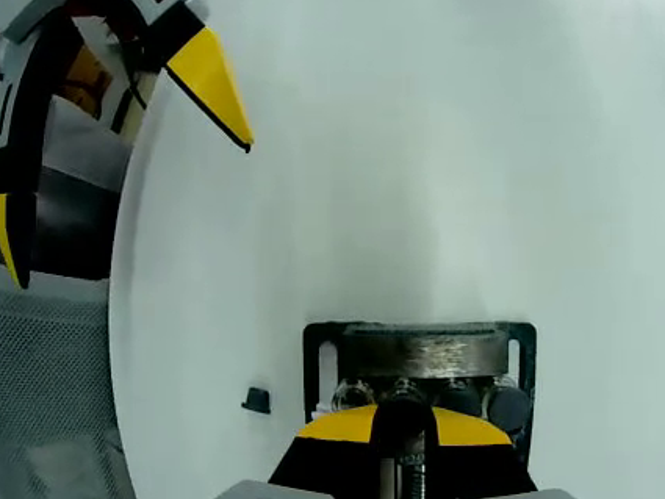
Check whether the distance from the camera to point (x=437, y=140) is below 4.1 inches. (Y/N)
N.
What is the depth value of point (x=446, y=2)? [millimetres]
Close to 225 millimetres.
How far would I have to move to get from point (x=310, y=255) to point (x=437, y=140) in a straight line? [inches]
I'd say 4.4 inches.
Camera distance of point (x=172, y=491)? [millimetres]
Point (x=172, y=491) sits about 201 millimetres away.
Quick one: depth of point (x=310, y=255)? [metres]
0.206 metres.
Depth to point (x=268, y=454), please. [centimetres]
Somewhere near 19.1 centimetres.
